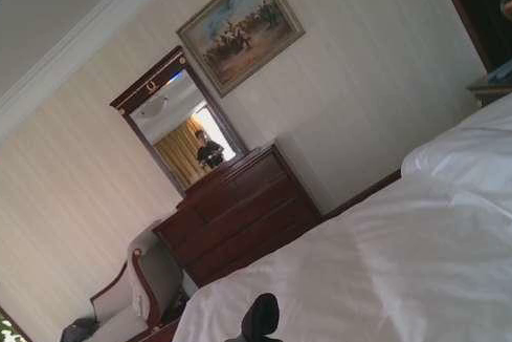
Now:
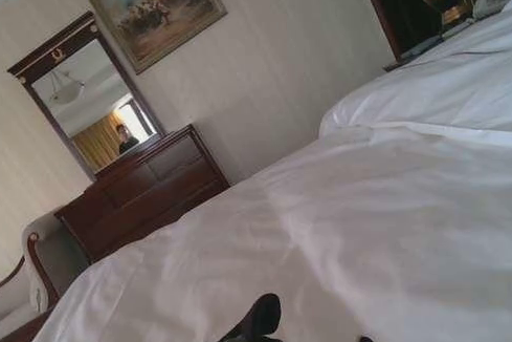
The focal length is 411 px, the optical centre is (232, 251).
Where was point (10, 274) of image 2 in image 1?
[114, 280]
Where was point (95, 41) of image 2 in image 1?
[184, 71]
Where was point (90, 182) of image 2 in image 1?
[180, 197]
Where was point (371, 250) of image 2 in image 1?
[449, 336]
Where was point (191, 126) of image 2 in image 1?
[273, 146]
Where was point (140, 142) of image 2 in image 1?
[225, 158]
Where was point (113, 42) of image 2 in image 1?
[199, 70]
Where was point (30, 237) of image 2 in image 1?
[135, 252]
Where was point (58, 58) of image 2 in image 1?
[151, 89]
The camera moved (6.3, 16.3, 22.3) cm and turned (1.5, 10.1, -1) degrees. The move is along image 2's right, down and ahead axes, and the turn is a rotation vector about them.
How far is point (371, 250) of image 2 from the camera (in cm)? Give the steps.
Same point in image 1: (449, 336)
Lens distortion: small
With the camera's turn undone = (449, 336) rotated by (-1.5, -10.1, 1) degrees = (363, 344)
Parallax in y = 344 - 250 = 94 px
Pixels from centre = 344 - 251 = 93 px
Depth = (focal length * move down - pixels from centre * move ahead) / parallax = (411 * 16.3 - 93 * 22.3) / 94 = (6699.3 - 2073.9) / 94 = 4625.4 / 94 = 49.2 cm
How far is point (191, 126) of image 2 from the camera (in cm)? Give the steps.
Same point in image 1: (273, 146)
Lens distortion: small
With the camera's turn undone = (273, 146) rotated by (-1.5, -10.1, 1) degrees = (202, 158)
Parallax in y = 158 - 126 = 32 px
Pixels from centre = 158 - 251 = -93 px
Depth = (focal length * move down - pixels from centre * move ahead) / parallax = (411 * 16.3 - (-93) * 22.3) / 32 = (6699.3 - (-2073.9)) / 32 = 8773.2 / 32 = 274.2 cm
